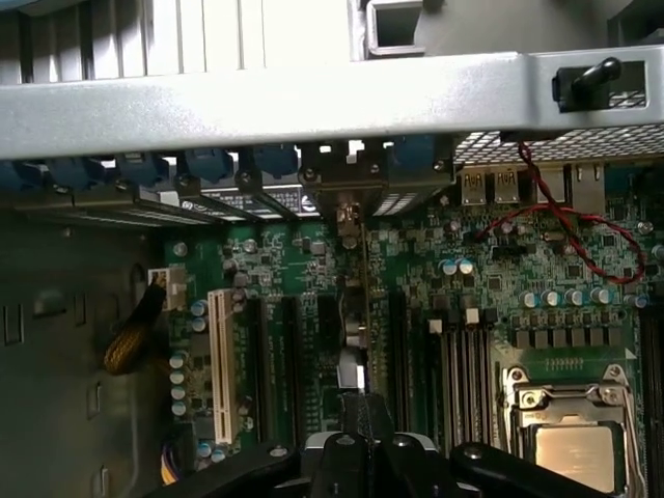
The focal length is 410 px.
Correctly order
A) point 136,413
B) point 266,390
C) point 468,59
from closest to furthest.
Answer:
1. point 468,59
2. point 136,413
3. point 266,390

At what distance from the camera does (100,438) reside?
0.610 feet

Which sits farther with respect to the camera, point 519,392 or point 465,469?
point 519,392

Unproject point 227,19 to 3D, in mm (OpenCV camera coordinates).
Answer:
(-66, -150, 259)

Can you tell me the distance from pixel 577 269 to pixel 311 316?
156mm

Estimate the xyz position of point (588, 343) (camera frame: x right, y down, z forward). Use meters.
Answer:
(0.146, 0.051, 0.230)

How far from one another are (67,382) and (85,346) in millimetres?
17

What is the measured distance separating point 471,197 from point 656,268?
4.64 inches

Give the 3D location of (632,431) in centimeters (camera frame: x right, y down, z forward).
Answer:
(17.1, 10.1, 22.9)

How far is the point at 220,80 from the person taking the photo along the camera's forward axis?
0.290ft

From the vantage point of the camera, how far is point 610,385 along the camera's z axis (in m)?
0.230

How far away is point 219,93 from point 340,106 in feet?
0.087

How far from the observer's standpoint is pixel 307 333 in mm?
241

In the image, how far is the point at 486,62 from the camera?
87mm

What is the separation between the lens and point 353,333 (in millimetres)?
178

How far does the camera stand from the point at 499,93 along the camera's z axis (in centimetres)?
8.7

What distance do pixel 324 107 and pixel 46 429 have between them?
0.159m

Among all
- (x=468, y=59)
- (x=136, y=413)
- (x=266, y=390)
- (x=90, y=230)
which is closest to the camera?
(x=468, y=59)

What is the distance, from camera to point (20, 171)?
121mm

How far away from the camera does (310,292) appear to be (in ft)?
0.791

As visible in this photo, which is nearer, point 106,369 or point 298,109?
point 298,109

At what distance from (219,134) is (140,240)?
6.50 inches

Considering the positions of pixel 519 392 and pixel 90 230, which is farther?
pixel 519 392
